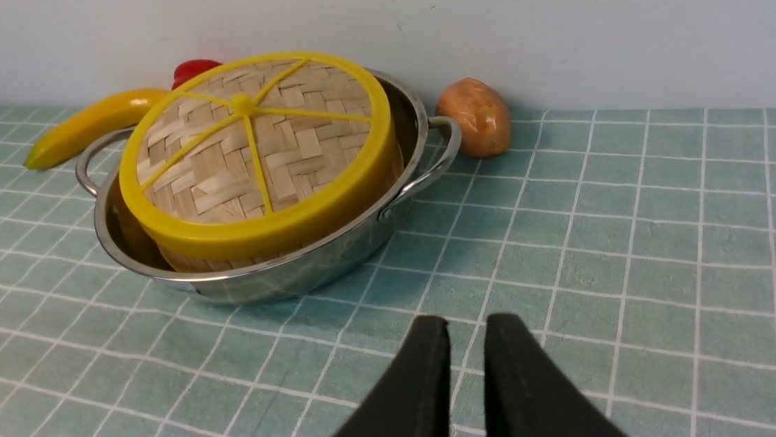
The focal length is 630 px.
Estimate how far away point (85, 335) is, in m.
0.443
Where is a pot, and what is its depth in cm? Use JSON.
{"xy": [270, 281], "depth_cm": 38.4}
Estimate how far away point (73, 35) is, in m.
0.639
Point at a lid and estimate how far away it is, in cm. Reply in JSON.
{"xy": [252, 149], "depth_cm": 41.0}
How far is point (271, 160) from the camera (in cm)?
40.3
